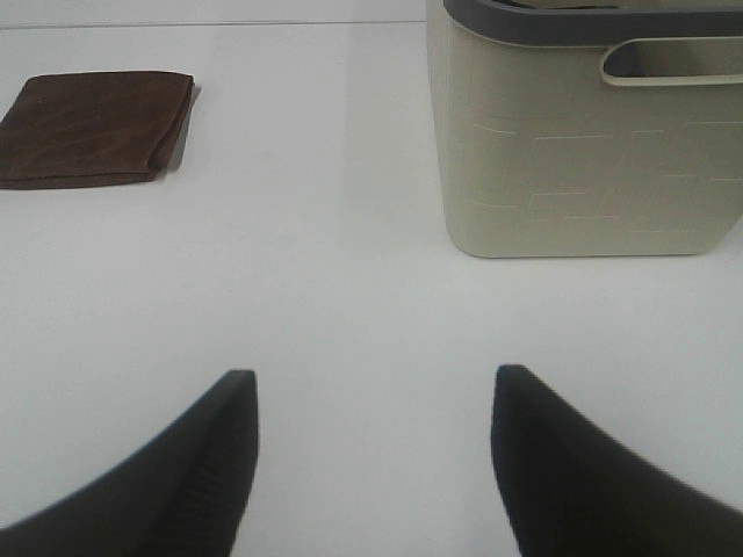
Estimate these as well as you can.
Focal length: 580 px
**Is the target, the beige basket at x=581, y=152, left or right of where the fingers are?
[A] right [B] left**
[A] right

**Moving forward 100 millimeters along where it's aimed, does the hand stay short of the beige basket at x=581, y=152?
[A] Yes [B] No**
[A] Yes

